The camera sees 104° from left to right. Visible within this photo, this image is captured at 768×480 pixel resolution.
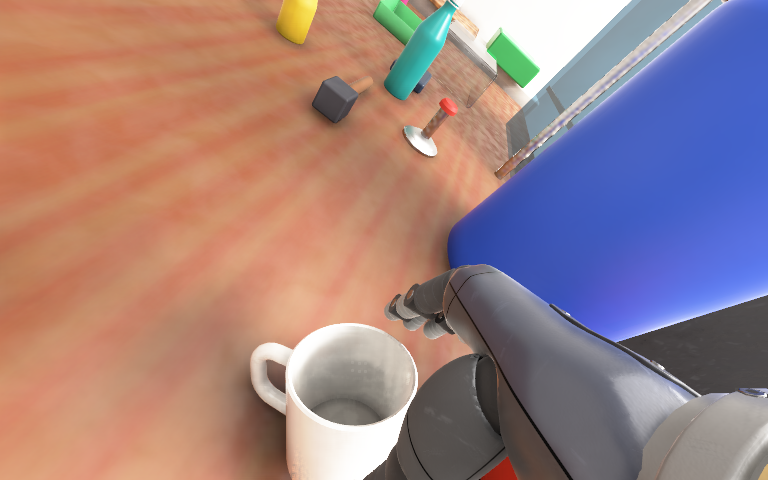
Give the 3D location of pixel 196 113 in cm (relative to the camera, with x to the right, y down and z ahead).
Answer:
(-21.2, -14.3, 34.0)

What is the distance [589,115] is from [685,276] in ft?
0.639

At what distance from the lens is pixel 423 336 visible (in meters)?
0.343

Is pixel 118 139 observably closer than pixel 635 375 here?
No

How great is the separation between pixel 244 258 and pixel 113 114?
18.5 centimetres

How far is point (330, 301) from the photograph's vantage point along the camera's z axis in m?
0.301

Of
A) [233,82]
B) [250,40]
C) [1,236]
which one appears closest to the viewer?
[1,236]

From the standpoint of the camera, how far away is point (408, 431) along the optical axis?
9.7 centimetres

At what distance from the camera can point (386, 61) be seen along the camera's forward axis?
809 millimetres

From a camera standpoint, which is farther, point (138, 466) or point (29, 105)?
point (29, 105)

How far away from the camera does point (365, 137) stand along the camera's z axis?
521 millimetres

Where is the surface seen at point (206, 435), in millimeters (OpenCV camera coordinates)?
(-115, 126, 194)

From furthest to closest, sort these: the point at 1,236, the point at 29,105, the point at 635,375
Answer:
the point at 29,105 → the point at 1,236 → the point at 635,375

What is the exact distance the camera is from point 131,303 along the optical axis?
8.30 inches

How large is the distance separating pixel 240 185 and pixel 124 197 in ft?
0.317

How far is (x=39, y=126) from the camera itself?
0.241 metres

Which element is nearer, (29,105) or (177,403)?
(177,403)

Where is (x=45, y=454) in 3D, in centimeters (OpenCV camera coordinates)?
(-17.5, 11.1, 15.6)

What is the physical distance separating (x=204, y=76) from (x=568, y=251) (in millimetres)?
479

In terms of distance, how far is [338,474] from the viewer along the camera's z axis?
166mm

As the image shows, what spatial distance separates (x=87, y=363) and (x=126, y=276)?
2.38 inches

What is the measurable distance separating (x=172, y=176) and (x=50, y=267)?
116 millimetres

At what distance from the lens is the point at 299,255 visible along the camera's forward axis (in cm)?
31.1
